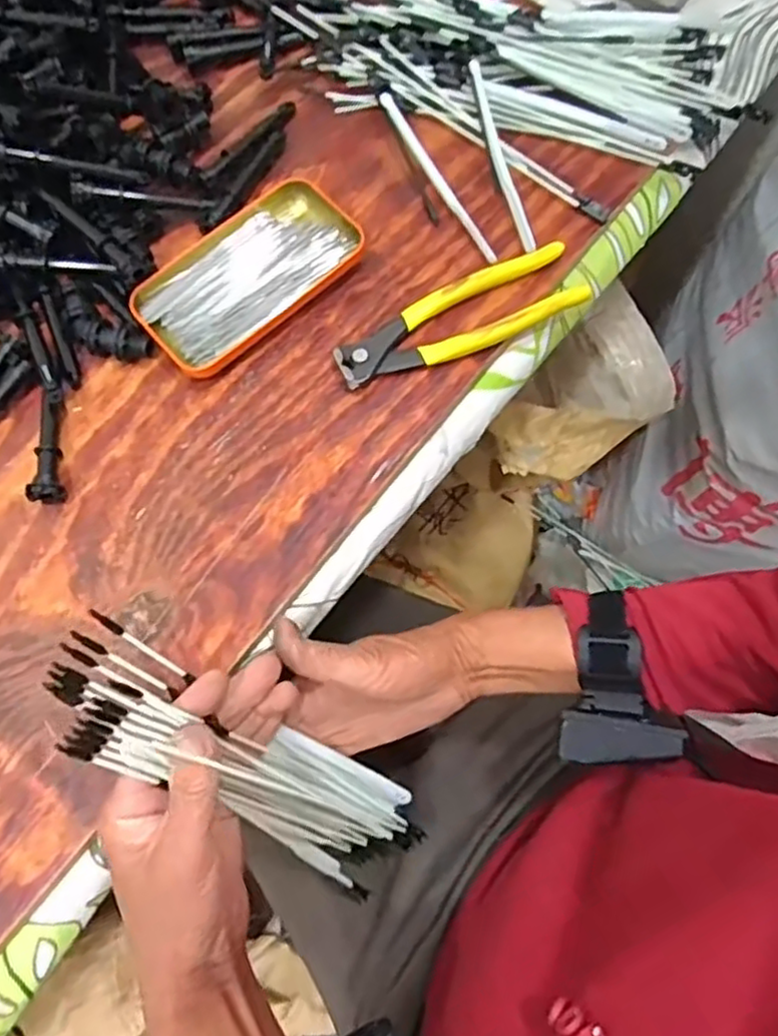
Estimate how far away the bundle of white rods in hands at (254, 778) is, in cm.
40.8
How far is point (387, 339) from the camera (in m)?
0.433
